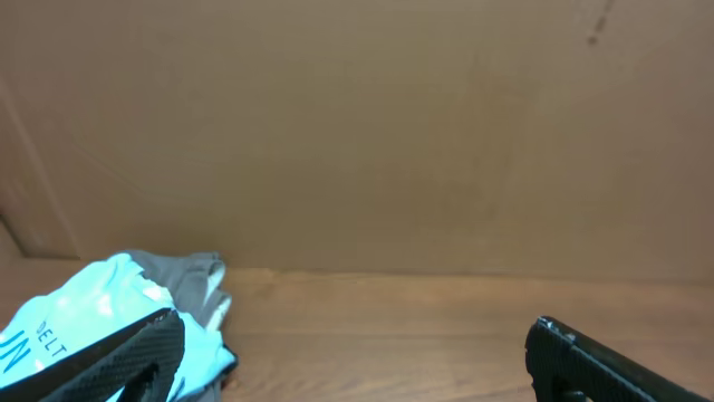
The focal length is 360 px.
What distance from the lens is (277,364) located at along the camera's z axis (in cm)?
58.5

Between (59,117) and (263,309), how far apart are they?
1.500 feet

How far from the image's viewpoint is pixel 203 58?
0.53m

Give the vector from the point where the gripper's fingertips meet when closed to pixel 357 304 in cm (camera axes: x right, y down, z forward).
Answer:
(-0.1, 16.8, 61.9)

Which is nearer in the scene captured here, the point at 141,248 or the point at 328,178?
the point at 328,178

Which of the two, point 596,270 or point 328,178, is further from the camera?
point 596,270

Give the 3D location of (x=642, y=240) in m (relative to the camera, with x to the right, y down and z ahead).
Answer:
(0.642, 0.088, 0.812)

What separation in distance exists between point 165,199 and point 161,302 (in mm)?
210

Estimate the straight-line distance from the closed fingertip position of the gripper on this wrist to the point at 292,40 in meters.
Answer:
0.52

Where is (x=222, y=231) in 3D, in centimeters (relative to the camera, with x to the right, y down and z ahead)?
(-26.4, 5.8, 70.3)

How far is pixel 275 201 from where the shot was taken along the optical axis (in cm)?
67.4

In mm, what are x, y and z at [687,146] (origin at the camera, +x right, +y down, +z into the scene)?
(630, -105, 686)

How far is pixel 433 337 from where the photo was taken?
66.9 centimetres

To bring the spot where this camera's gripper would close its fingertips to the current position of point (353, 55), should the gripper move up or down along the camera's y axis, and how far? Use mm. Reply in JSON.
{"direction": "up", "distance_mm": 255}

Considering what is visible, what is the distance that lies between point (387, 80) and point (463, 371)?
19.75 inches

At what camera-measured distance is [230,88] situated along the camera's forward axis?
559 mm

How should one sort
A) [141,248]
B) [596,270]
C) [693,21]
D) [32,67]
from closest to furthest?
[32,67] → [693,21] → [141,248] → [596,270]

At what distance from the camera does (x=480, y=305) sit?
2.473ft

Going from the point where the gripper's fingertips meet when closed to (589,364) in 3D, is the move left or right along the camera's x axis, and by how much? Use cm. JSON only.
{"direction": "right", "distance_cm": 4.7}

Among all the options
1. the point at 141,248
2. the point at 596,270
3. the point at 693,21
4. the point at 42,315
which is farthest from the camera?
the point at 596,270

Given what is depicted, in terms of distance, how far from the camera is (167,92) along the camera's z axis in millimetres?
554

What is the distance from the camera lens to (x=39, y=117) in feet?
1.84

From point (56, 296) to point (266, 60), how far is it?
436mm

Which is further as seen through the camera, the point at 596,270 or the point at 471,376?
the point at 596,270

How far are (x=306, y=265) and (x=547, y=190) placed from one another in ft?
1.68

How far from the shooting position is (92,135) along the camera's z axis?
22.88 inches

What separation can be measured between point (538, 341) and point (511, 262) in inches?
31.08
